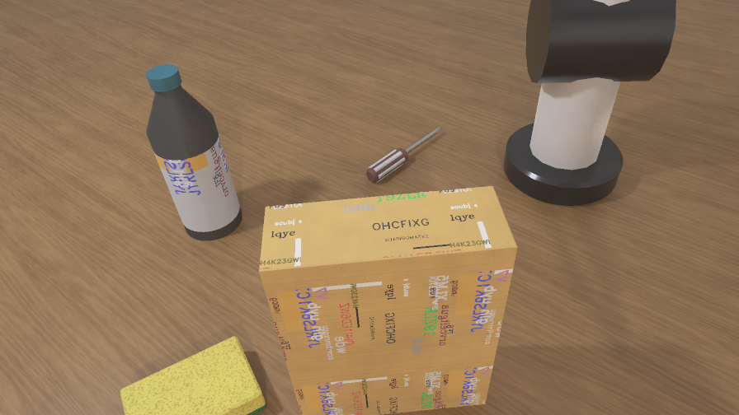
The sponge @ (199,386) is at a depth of 17.4 inches.
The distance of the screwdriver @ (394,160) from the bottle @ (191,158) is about 10.1 inches.
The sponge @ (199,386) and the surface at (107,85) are 26.0 inches apart.
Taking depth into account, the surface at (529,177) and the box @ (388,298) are 13.6 inches apart.
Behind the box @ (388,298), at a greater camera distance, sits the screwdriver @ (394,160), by 13.3 inches.
